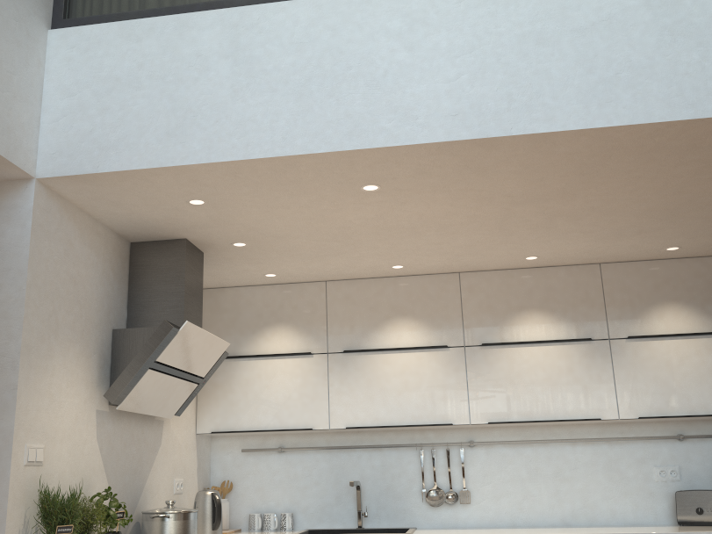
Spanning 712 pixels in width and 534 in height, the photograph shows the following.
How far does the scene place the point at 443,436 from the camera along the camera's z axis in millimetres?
5049

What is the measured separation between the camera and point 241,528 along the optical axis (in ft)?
16.6

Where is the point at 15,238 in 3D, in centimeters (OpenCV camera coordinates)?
(-139, -12, 313)

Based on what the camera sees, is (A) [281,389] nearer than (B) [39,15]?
No

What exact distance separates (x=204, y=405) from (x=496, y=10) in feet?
10.2

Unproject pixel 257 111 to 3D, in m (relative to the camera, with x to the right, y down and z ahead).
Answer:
(-0.40, -0.63, 3.12)

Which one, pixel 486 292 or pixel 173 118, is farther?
pixel 486 292

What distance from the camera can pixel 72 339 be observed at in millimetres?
3422

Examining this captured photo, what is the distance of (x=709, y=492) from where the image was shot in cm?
456

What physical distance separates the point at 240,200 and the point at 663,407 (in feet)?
9.15

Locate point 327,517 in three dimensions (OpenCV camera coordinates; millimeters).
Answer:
(-187, 1604, 5020)

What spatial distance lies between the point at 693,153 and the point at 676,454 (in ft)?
7.78

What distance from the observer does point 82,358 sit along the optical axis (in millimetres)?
3510

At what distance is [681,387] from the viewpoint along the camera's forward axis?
463 cm

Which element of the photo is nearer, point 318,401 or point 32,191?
point 32,191

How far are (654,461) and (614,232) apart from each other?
1.56 metres

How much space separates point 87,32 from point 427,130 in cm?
157

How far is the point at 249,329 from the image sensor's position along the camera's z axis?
5069 millimetres

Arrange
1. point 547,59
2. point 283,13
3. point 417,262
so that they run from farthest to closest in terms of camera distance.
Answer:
point 417,262
point 283,13
point 547,59

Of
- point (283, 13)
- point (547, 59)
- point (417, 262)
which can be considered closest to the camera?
point (547, 59)

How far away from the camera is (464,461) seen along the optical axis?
4.99 metres

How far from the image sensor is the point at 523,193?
11.8 feet

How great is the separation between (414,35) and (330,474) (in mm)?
3037
